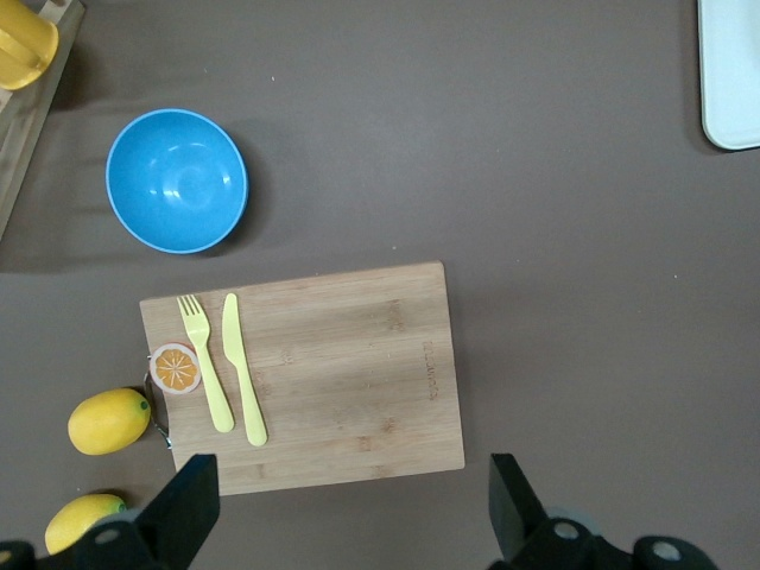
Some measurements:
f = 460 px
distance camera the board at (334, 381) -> around 50.8cm
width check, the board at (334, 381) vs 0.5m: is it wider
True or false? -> false
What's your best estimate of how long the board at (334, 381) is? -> around 34.3cm
